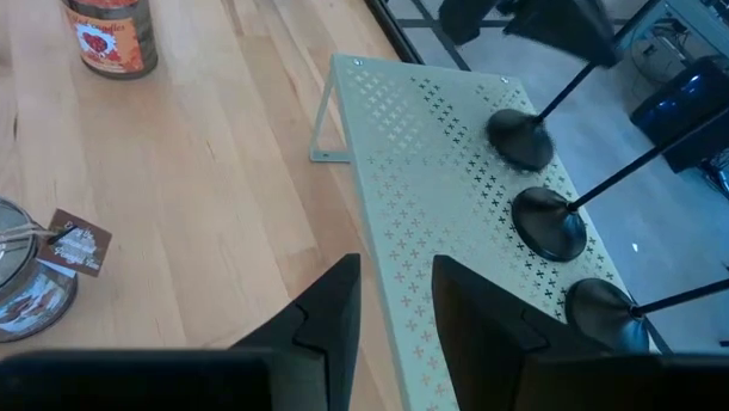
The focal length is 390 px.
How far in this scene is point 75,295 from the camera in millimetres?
312

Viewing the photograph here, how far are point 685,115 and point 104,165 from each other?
2774 millimetres

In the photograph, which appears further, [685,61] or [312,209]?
[685,61]

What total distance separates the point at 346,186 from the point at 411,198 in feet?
0.55

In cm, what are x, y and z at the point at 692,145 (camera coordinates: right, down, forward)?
(186.2, -34.2, 218.0)

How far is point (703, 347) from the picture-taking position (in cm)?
164.9

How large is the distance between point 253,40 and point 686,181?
8.796ft

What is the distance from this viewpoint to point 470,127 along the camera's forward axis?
0.36 m

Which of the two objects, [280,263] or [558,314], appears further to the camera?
[280,263]

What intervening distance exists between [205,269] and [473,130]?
0.911ft

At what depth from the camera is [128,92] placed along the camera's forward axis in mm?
422

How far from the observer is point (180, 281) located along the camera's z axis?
34.3 centimetres

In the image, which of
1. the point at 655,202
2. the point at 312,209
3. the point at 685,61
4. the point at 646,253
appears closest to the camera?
the point at 312,209

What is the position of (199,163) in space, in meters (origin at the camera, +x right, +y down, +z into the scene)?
(-0.173, -0.045, 0.407)

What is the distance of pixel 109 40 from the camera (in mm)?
385

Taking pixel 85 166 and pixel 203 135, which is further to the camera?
pixel 203 135

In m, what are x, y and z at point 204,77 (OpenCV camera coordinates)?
(-0.193, -0.155, 0.467)

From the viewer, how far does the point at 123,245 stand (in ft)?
1.12

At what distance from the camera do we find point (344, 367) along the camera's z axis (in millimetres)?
75

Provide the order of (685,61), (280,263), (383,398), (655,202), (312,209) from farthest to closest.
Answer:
(685,61), (655,202), (312,209), (280,263), (383,398)

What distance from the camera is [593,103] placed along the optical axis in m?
2.36

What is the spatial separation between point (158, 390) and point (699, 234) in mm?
2694

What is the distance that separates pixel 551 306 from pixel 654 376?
278mm
